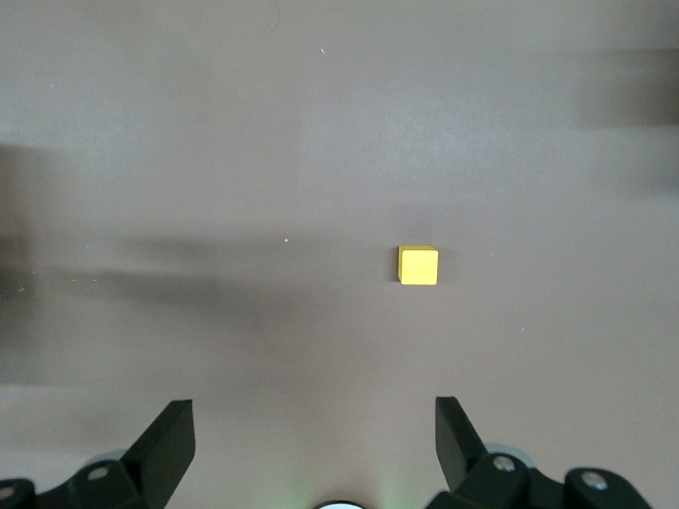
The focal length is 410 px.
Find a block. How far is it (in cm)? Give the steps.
Location: (419, 266)
Endpoints: (398, 265), (438, 265)
Apparent size = 438 - 398 = 40 px
True size ~ 5.6 cm
Distance = focal length * true size / apparent size = 410 * 5.6 / 40 = 57.4 cm
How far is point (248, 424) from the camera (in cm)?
68.7
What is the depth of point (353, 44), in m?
0.56
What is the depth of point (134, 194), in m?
0.62
